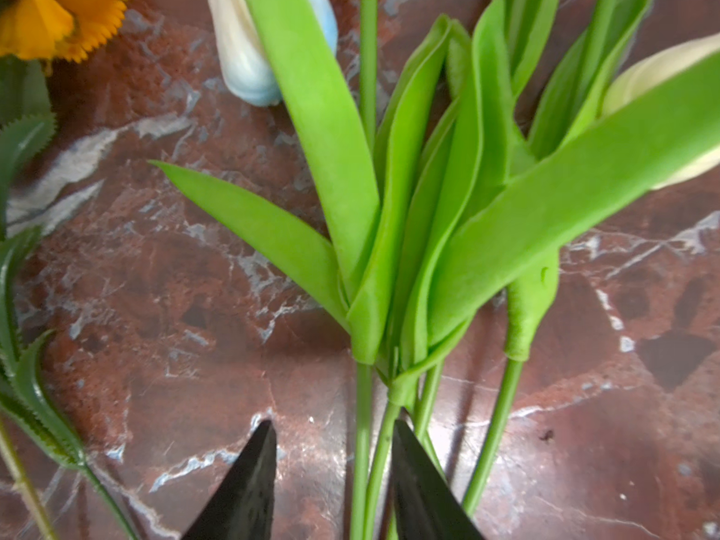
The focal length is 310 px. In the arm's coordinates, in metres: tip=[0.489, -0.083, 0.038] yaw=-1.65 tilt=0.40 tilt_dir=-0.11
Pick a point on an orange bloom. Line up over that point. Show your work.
Orange bloom: at (54, 20)
Spot straight below the gripper: (329, 396)
Offset right in the image ≈ -0.074 m
Offset up in the image ≈ 0.113 m
Image right, in the arm's axes = (cos(yaw), sin(yaw)) = (cos(-1.65), sin(-1.65)) = (-0.079, -0.997)
Image up, in the arm's axes = (-sin(yaw), cos(yaw)) = (0.997, -0.079)
Move = offset right · image right + offset up · image up = -0.074 · (-0.079, -0.997) + 0.113 · (0.997, -0.079) = (0.119, 0.065) m
Target = tip + move = (0.489, -0.083) + (0.119, 0.065) = (0.608, -0.018) m
Length of the move = √(0.119² + 0.065²) = 0.136 m
Lined up before moving (within 0.02 m)? 0.136 ≥ 0.02, so no
